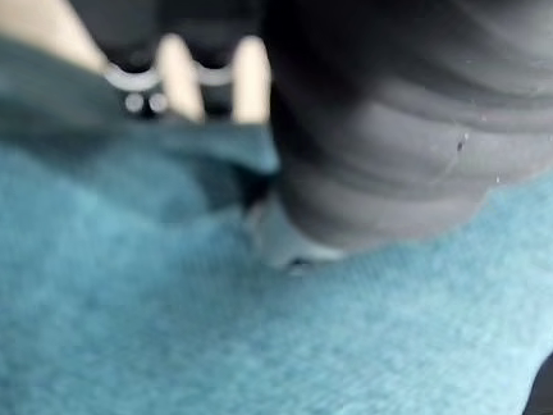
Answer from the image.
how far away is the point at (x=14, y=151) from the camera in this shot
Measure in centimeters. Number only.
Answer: 9
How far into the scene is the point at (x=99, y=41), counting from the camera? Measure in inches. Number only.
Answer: 4
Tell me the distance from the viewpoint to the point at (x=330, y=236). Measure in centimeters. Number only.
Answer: 7
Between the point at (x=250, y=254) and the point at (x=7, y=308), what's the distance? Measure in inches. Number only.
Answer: 2
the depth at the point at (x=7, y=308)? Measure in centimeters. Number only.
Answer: 8
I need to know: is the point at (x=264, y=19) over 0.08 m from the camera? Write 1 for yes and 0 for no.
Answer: 0
